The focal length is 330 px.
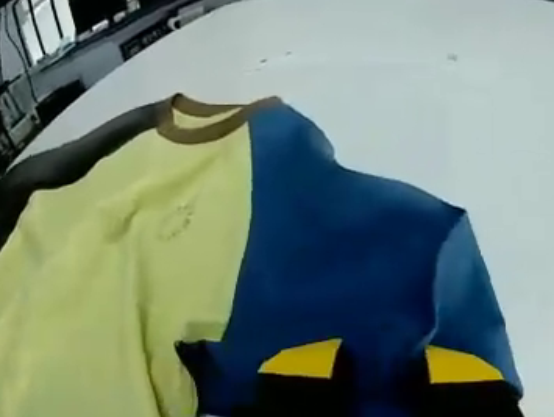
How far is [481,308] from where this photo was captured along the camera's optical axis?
11.1cm

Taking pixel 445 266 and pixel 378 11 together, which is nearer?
pixel 445 266

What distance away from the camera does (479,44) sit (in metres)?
0.318

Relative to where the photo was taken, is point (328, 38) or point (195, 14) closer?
point (328, 38)

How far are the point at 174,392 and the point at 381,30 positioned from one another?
1.563 ft

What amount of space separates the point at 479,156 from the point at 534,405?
159 mm

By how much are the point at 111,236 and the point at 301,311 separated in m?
0.161

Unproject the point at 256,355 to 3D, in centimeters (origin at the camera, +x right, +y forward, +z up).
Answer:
(-1.2, 12.9, -6.0)

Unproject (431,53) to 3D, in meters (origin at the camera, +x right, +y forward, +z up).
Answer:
(0.166, 0.315, 0.179)

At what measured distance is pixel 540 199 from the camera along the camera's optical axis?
0.146m

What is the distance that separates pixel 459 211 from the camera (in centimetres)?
15.0

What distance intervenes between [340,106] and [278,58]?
0.177 meters

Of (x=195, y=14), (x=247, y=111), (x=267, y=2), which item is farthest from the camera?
(x=195, y=14)

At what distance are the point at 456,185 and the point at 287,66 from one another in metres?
0.265

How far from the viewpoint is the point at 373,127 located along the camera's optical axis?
235mm

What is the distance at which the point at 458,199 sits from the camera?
166 millimetres

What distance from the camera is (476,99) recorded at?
0.231 metres

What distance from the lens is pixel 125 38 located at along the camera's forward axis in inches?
69.13

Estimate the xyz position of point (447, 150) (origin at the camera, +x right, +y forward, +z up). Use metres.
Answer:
(0.112, 0.196, 0.039)

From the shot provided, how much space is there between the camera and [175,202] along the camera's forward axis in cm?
22.7

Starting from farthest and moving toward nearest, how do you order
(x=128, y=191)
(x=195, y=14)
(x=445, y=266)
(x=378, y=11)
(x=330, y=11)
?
(x=195, y=14), (x=330, y=11), (x=378, y=11), (x=128, y=191), (x=445, y=266)

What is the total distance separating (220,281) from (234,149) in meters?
0.118

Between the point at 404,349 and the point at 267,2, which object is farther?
the point at 267,2
